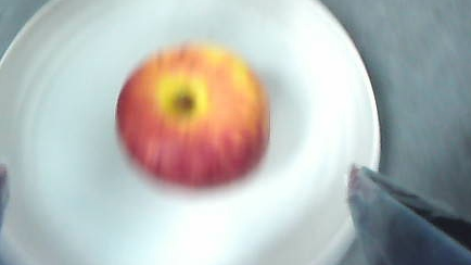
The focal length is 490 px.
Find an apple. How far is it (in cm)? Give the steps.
Position in the image: (192, 106)
Edges: (116, 115), (268, 115)
Size in the image = 268 - 116 = 152 px
Real size ~ 6.4 cm
Distance from the camera = focal length * real size / size in the image = 490 * 6.4 / 152 = 20.6 cm
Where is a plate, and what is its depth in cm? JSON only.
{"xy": [111, 247], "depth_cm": 8.7}
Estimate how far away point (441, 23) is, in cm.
26.6
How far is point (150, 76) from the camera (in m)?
0.209
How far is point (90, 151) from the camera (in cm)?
26.8
